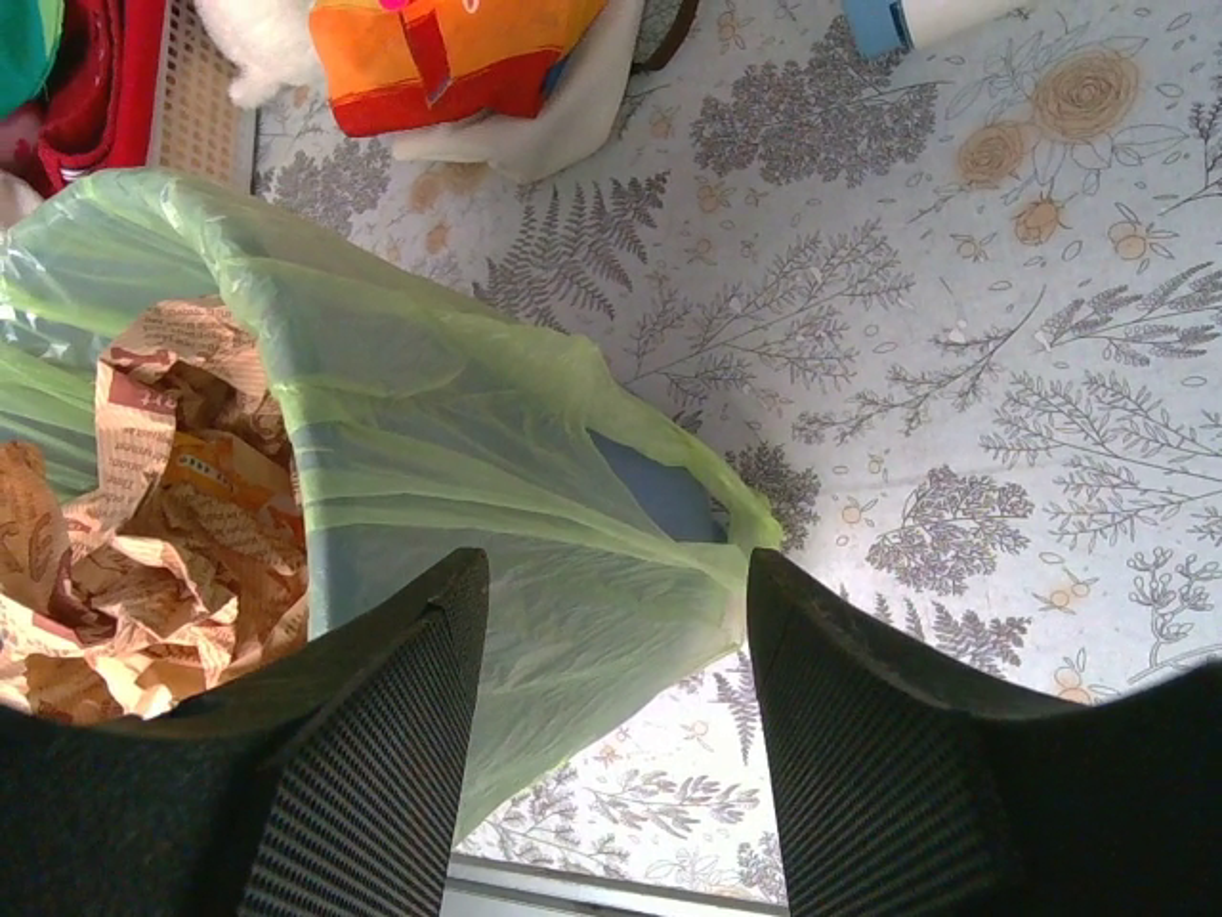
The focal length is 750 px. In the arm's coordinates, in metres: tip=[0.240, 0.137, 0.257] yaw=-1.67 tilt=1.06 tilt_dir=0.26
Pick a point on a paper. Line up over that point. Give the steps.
Paper: pixel (153, 535)
Spot straight below the gripper: (890, 535)
Offset right in the picture ≈ -0.125 m
Offset up in the picture ≈ 0.006 m
Picture right, in the arm's axes = (cos(yaw), sin(yaw)) = (cos(-1.67), sin(-1.67)) = (-0.099, -0.995)
Picture up, in the arm's axes = (-sin(yaw), cos(yaw)) = (0.995, -0.099)
Move = offset right · picture right + offset up · picture up = -0.125 · (-0.099, -0.995) + 0.006 · (0.995, -0.099) = (0.018, 0.124) m
Goal = tip + move = (0.240, 0.137) + (0.018, 0.124) = (0.258, 0.261) m
Length of the move = √(0.018² + 0.124²) = 0.125 m
Lined up before moving (within 0.02 m)? 0.125 ≥ 0.02, so no
